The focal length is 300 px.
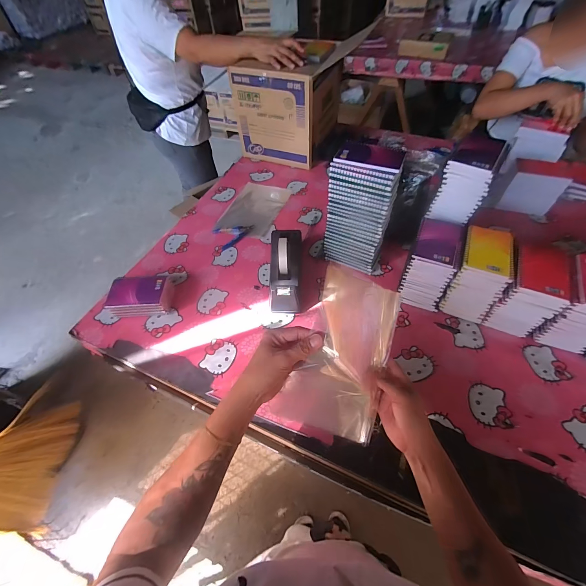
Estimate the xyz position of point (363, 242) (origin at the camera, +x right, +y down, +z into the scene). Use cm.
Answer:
(17.2, -12.2, 72.2)

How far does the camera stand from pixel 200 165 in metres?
1.681

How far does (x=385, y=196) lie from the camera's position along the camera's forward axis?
0.605 meters

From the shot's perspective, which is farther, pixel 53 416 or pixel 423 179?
pixel 53 416

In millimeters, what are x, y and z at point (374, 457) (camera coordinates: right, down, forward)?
(148, 297, 534)

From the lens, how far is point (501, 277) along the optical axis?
0.576 metres

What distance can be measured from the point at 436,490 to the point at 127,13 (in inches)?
65.64

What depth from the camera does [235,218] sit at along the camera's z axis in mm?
940

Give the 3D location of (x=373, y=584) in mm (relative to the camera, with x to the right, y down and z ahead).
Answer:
(63, 229, 233)

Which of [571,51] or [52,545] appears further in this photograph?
[52,545]

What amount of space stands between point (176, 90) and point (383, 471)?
5.239ft

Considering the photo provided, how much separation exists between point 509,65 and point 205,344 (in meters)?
1.380

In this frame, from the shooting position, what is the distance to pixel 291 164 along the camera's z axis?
1.126 m

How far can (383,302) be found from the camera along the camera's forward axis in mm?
489

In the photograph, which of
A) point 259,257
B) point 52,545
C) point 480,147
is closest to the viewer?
point 480,147

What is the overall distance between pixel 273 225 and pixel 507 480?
0.798 m

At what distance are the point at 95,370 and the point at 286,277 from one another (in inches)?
49.27

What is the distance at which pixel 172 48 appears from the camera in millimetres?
1096

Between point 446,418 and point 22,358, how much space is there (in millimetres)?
2173

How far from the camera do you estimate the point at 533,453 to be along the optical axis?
1.722 feet

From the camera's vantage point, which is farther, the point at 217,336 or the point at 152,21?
the point at 152,21

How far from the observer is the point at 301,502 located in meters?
1.241

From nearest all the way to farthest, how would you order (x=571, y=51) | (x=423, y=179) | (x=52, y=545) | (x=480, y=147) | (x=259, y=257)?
(x=480, y=147) → (x=423, y=179) → (x=259, y=257) → (x=571, y=51) → (x=52, y=545)
